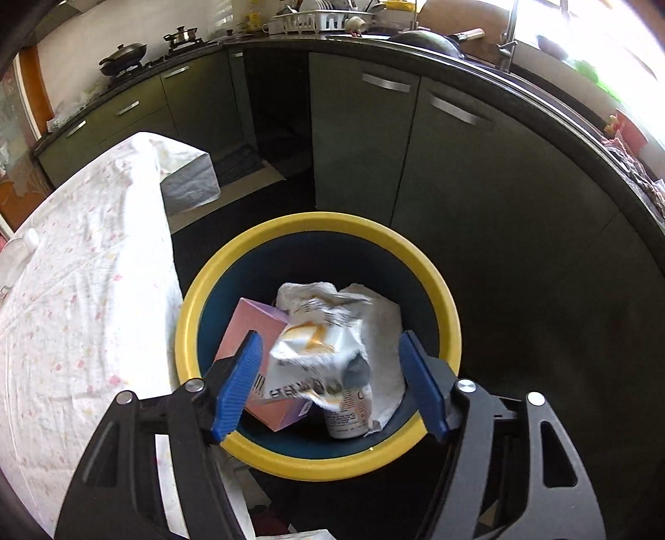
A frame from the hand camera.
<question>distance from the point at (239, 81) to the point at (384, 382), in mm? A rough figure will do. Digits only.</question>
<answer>1491</answer>
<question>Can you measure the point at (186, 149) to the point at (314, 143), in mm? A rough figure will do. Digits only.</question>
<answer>527</answer>
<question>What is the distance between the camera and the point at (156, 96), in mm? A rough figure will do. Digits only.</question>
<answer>893</answer>
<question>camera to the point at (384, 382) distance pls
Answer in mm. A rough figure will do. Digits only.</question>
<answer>215</answer>
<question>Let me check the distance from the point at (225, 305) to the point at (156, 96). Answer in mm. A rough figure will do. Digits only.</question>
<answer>1451</answer>
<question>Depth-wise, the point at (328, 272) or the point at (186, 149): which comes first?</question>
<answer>point at (328, 272)</answer>
